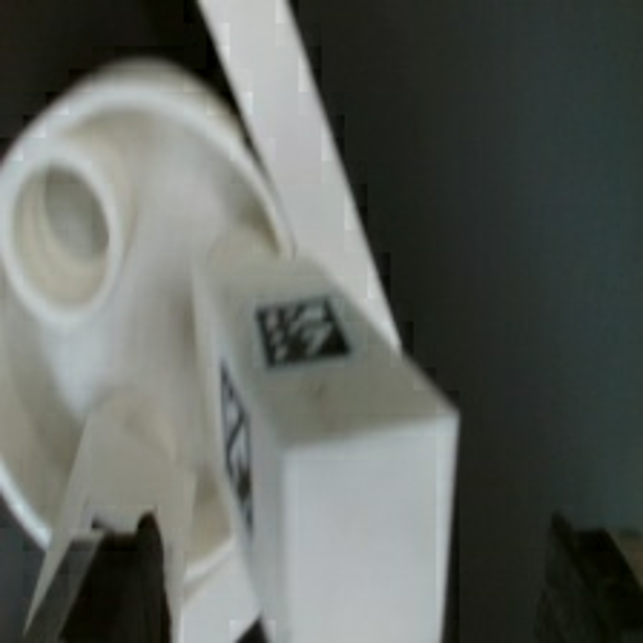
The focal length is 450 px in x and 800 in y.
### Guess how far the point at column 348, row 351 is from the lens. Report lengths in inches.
Roughly 4.2 in

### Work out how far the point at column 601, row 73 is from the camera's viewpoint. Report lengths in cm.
Roughly 19.0 cm

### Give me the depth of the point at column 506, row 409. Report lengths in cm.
Roughly 21.6 cm

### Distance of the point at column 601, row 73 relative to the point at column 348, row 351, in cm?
Roughly 15.1 cm

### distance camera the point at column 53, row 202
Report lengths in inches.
Roughly 5.8 in

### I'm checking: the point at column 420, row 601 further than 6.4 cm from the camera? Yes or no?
Yes

